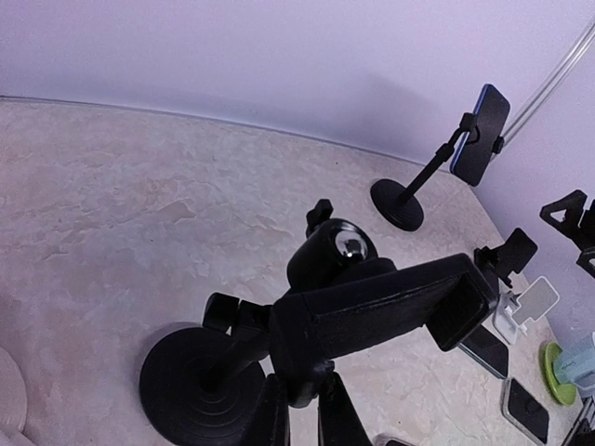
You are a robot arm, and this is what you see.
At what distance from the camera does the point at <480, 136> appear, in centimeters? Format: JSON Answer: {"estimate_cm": 40.9}
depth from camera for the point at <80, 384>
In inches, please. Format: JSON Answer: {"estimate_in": 8.0}
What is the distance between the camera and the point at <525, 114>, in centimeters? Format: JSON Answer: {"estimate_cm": 72.4}
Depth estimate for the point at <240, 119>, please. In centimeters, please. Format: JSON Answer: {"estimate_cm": 55.6}
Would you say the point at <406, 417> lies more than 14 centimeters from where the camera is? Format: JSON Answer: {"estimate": true}
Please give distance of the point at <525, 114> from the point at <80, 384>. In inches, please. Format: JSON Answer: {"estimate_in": 41.5}
